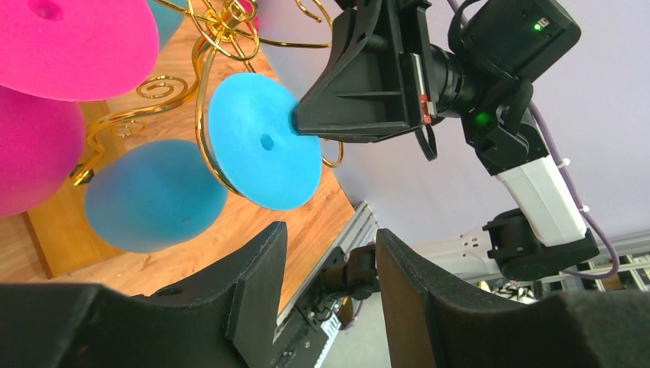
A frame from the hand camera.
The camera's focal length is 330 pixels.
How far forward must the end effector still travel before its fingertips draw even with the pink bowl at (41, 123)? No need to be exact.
4 cm
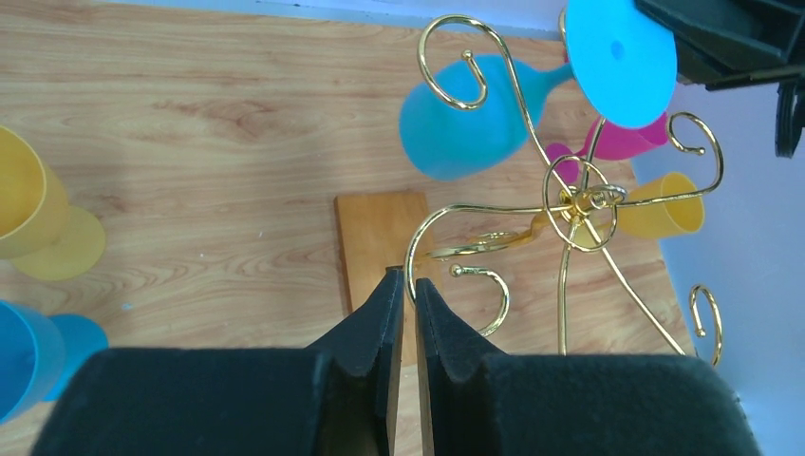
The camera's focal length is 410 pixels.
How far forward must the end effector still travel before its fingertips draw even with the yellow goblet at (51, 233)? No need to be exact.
10 cm
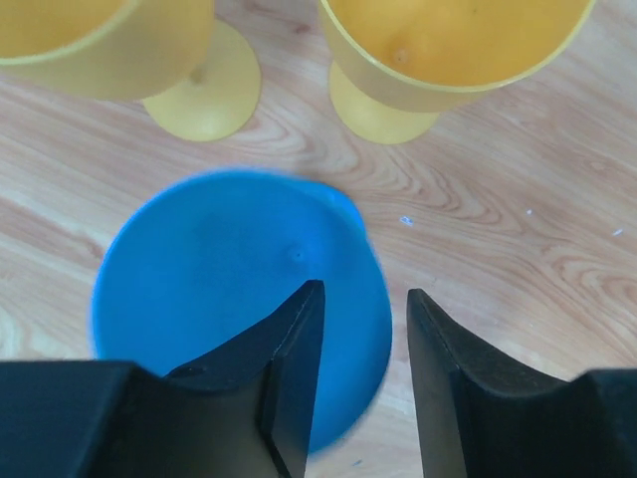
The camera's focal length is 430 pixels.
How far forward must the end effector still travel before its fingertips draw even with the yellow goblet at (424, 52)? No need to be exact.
17 cm
